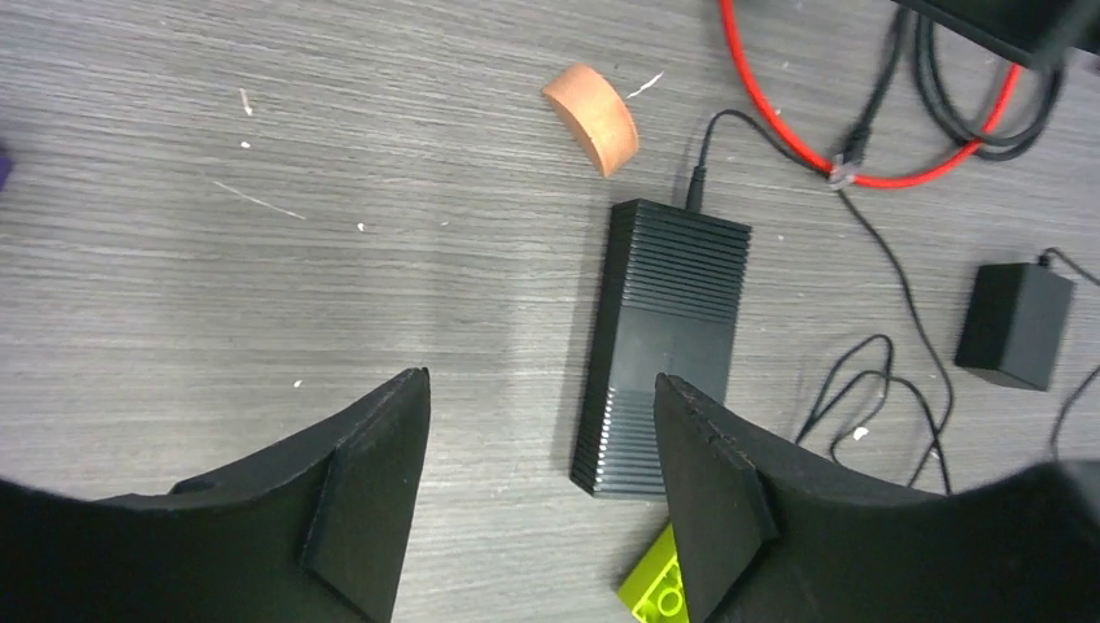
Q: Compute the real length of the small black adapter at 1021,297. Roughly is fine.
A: 3 in.
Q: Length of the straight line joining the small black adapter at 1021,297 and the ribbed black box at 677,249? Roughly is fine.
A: 9 in.
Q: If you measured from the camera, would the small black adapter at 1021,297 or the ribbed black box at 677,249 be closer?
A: The ribbed black box.
